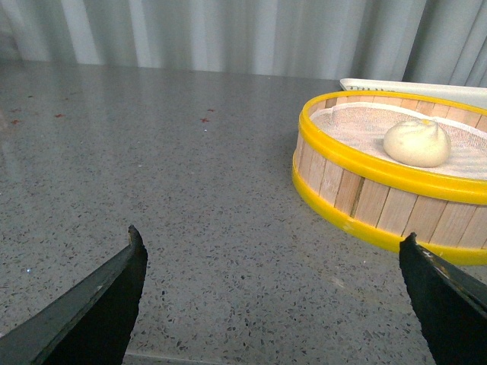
Operator: Robot, is the basket at (380, 201) under 10cm from your finger tips?
Robot: No.
